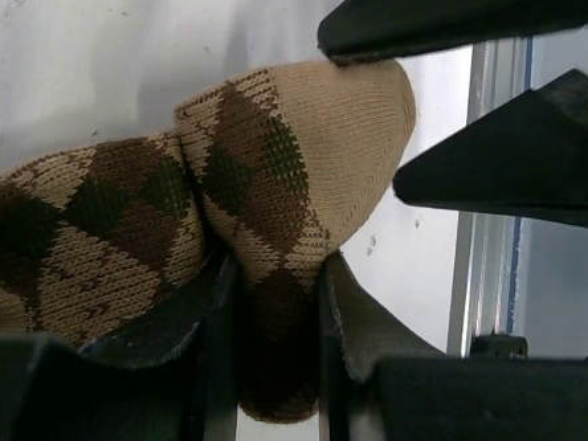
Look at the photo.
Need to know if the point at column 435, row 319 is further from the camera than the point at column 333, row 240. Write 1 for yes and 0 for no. 1
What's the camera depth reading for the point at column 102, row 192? 11.3 cm
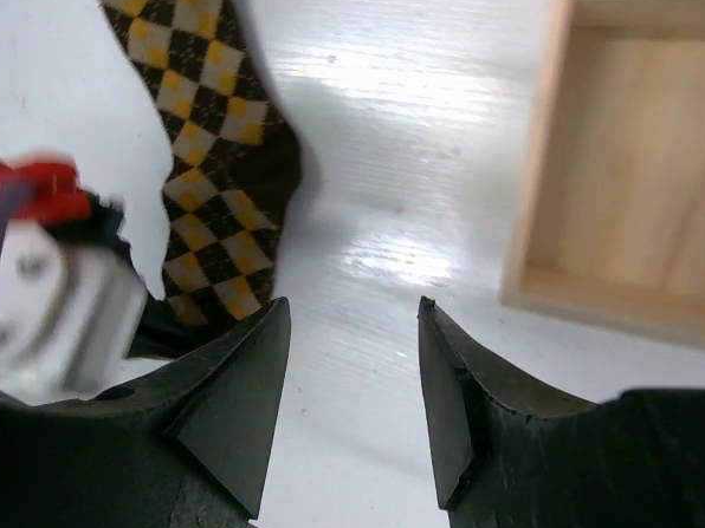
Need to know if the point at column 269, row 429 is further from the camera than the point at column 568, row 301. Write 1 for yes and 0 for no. 0
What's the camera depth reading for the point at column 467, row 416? 7.2 cm
